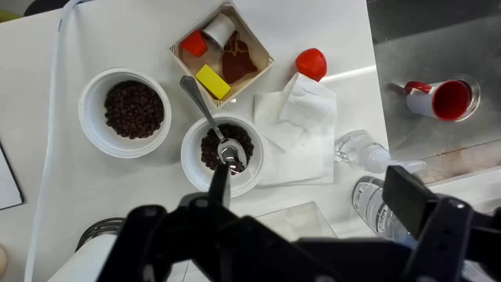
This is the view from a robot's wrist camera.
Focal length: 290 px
Give me the range from the camera to the white plastic cup-shaped coffee pod at 220,29.
Options: 100.4 cm | 48.3 cm | 23.2 cm | 208.7 cm

48.3 cm

Check whether the white plastic cup-shaped coffee pod at 220,29 measures more than 2 cm from side to side.
Options: No | Yes

Yes

